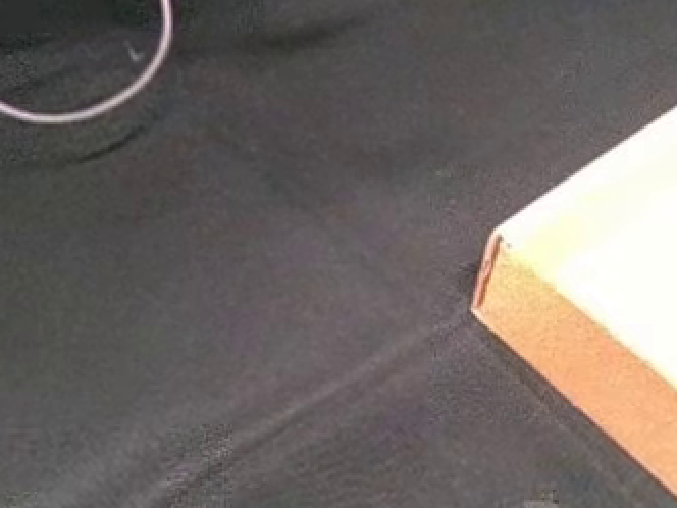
Q: Can you tell how far the spot at pixel 251,309 is from the camera?
Options: 10.3in | 22.6in | 4.7in
A: 10.3in
Q: Can you tell how far the spot at pixel 496,100 is from the camera?
Options: 13.4in | 18.9in
A: 13.4in
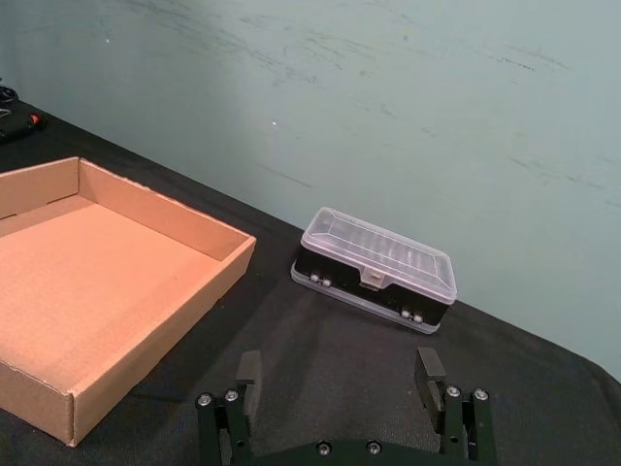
Q: Can you tell how far the spot at pixel 248,14 is from the camera?
Options: 12.9in | 53.6in | 26.2in | 6.3in
A: 26.2in
Q: Can you tell how far the spot at pixel 346,269 is from the camera?
Options: 21.7in | 14.1in
A: 14.1in
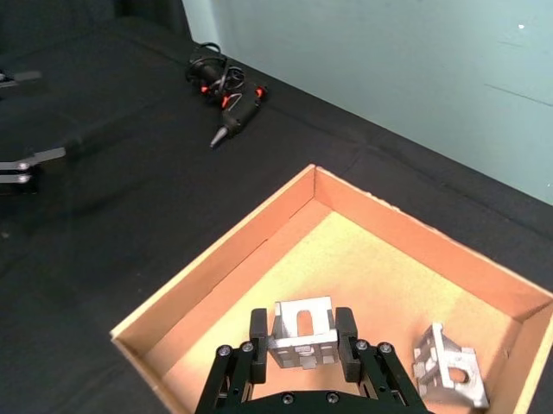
Q: Can you tell how far the spot at pixel 76,101 is from the camera?
Options: 37.9in | 17.8in
A: 17.8in
Q: Can you tell how far the spot at pixel 521,72 is from the camera?
Options: 88.4in | 188.2in | 41.5in | 19.5in
A: 19.5in
